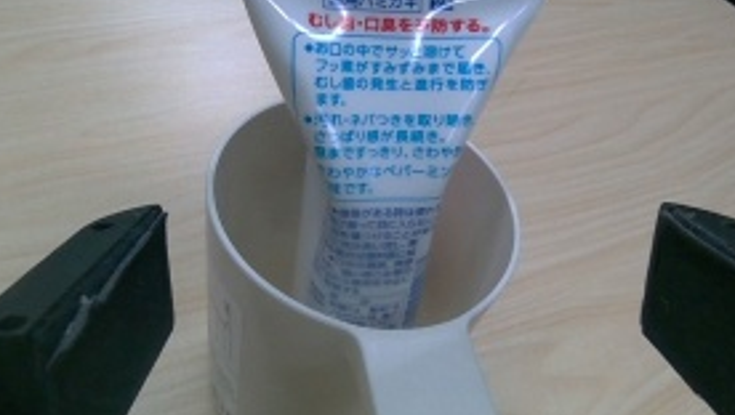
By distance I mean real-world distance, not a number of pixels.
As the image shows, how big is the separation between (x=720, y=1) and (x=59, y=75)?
538mm

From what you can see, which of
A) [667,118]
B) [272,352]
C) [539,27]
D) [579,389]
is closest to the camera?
[272,352]

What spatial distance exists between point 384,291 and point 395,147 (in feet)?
0.11

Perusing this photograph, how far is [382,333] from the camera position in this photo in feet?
0.37

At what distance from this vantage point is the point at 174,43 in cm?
31.1

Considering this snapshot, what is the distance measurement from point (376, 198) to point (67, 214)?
0.17 m

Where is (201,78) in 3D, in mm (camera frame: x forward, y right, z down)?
(297, -87, -67)

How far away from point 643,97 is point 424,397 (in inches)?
13.48

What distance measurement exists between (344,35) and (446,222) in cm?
8.1

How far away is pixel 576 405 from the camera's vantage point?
0.23m

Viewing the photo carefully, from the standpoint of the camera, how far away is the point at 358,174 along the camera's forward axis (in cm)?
10.8

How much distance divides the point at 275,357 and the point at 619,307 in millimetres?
187

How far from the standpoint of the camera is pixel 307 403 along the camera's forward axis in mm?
144

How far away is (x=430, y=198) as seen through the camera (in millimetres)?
111

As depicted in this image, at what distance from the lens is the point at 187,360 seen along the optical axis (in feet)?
0.66

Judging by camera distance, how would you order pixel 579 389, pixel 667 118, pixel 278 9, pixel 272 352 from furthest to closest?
1. pixel 667 118
2. pixel 579 389
3. pixel 272 352
4. pixel 278 9

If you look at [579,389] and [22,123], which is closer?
[579,389]

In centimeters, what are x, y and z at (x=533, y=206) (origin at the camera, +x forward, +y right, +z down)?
(29.1, 8.3, -0.1)

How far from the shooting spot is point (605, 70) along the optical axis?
0.39 m

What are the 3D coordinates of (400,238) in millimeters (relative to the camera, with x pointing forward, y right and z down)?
(119, 7, 6)

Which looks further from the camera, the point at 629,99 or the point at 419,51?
the point at 629,99

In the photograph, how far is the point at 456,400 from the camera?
4.19 inches

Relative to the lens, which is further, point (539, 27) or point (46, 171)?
point (539, 27)
